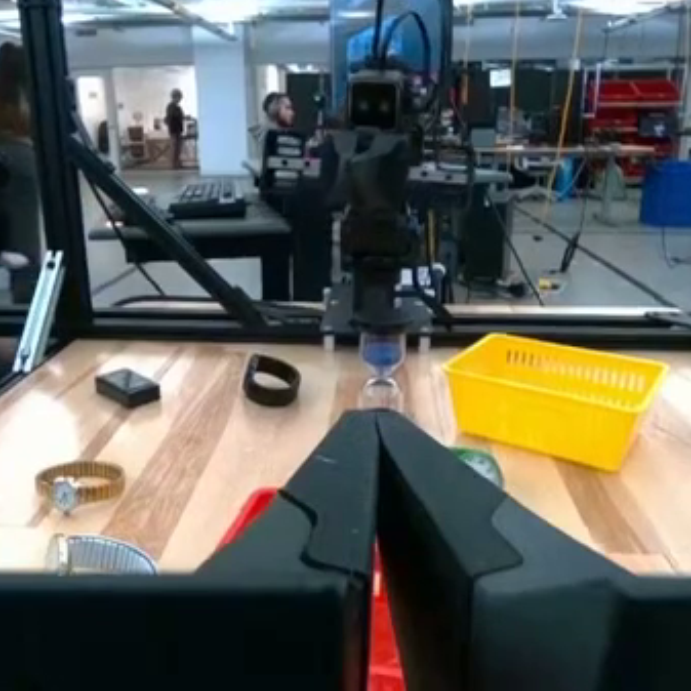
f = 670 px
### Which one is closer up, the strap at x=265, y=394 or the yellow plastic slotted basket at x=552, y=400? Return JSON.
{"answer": "yellow plastic slotted basket"}

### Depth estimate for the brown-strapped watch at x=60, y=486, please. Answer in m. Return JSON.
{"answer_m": 0.441}

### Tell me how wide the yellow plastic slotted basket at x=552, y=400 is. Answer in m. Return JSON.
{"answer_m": 0.140}

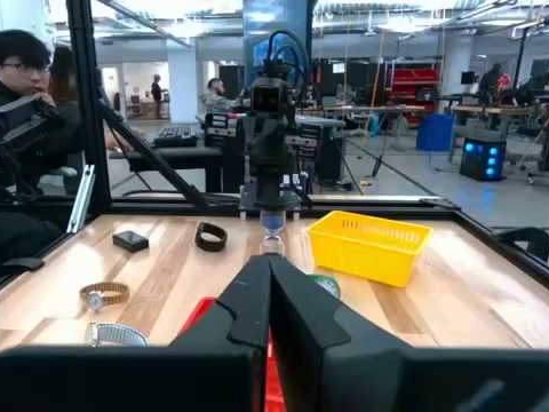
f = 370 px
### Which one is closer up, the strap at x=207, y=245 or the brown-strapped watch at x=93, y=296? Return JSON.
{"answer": "brown-strapped watch"}

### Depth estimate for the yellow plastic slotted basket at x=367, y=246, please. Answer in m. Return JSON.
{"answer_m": 0.489}

